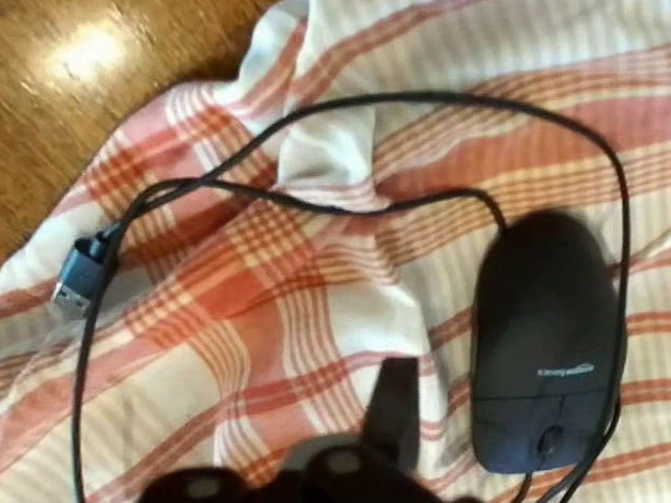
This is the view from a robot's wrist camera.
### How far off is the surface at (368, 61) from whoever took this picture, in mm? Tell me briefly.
From the lens, the surface at (368, 61) is about 241 millimeters away.

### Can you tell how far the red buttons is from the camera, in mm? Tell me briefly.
The camera can't see the red buttons from here.

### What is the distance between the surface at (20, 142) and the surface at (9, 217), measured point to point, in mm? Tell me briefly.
The surface at (9, 217) lies at a distance from the surface at (20, 142) of about 27 millimeters.

